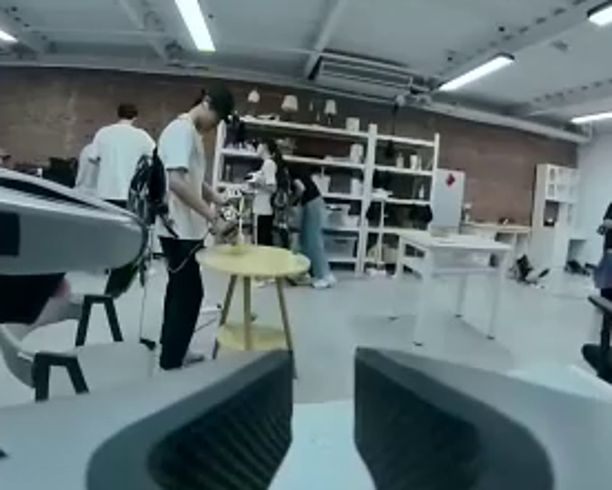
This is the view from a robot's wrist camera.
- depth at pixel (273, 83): 14.0 ft
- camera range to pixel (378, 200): 14.4 ft
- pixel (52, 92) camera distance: 12.7 ft
